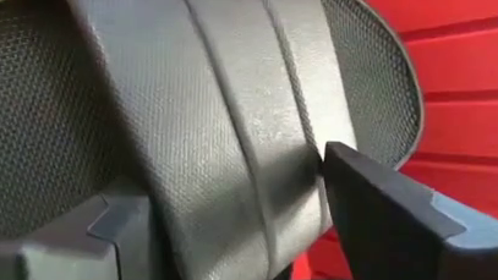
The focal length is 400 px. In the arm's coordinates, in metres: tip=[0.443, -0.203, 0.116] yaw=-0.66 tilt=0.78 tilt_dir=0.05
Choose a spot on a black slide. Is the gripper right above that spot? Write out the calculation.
Black slide: at (187, 115)
Going straight down, the gripper lands at: (260, 159)
Offset right in the picture ≈ -0.024 m
Offset up in the picture ≈ 0.011 m
Picture right, in the arm's axes = (cos(yaw), sin(yaw)) = (cos(-0.66), sin(-0.66)) = (0.790, -0.613)
Picture up, in the arm's axes = (-sin(yaw), cos(yaw)) = (0.613, 0.790)
Move = offset right × picture right + offset up × picture up = -0.024 × (0.790, -0.613) + 0.011 × (0.613, 0.790) = (-0.012, 0.023) m
Target = tip + move = (0.443, -0.203) + (-0.012, 0.023) = (0.431, -0.180) m
Length of the move = √((-0.012)² + 0.023²) = 0.026 m
Lined up (within 0.02 m)? 0.026 ≥ 0.02, so no
